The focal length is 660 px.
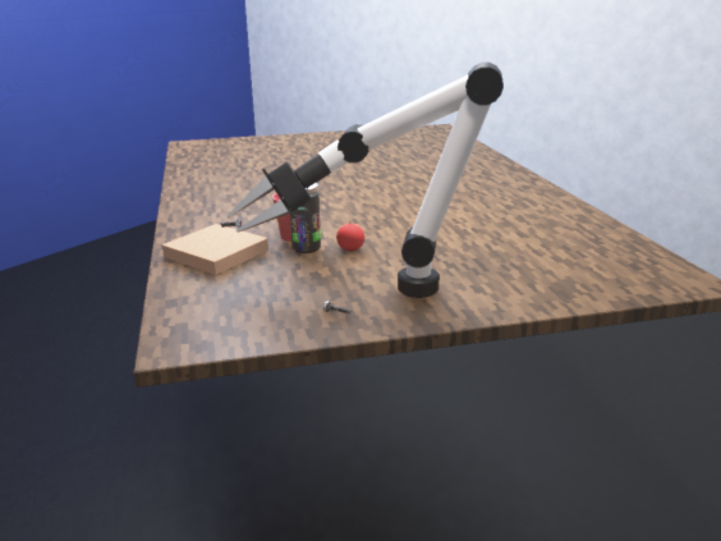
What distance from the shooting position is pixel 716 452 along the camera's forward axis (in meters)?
2.166

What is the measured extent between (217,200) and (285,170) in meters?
0.591

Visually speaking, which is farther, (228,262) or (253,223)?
(228,262)

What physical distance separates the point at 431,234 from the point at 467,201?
0.593m

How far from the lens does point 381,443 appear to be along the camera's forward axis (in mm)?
2222

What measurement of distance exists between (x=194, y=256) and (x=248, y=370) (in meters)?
0.394

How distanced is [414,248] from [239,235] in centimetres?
45.2

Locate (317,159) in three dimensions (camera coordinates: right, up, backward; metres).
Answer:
(-0.082, 0.213, -1.261)

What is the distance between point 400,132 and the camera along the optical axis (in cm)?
119.8

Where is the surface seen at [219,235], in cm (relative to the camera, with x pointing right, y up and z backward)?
(-31.5, 7.7, -146.3)

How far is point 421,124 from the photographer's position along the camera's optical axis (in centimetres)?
117.3

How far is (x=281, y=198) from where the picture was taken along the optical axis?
1268mm

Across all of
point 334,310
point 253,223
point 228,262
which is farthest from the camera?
point 228,262

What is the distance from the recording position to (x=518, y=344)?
9.204 feet

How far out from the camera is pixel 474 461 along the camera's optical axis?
213.6 cm

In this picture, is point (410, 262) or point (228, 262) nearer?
point (410, 262)

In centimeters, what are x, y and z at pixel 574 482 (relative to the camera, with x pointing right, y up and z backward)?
(66.5, -65.9, -204.1)

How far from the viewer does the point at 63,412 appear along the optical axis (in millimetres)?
2396

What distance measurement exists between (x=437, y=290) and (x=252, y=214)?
63.4cm

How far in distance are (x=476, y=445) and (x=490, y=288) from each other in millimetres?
1093

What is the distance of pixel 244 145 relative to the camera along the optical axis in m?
2.383

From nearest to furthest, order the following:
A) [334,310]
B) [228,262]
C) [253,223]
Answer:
[334,310] < [253,223] < [228,262]
